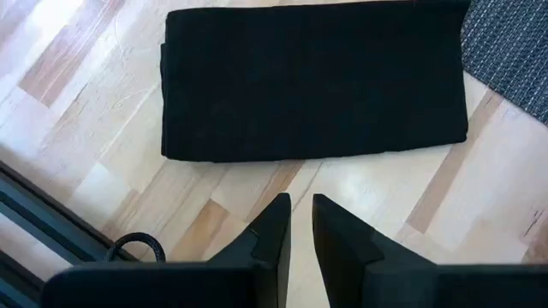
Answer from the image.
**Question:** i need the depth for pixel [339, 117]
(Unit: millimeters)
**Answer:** 223 mm

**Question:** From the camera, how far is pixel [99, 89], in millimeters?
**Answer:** 229 mm

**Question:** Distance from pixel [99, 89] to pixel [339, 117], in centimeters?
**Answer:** 20 cm

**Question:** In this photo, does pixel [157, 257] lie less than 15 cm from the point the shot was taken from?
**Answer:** No

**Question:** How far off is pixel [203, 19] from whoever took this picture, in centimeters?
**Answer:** 22 cm

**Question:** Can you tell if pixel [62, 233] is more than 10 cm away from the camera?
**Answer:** Yes

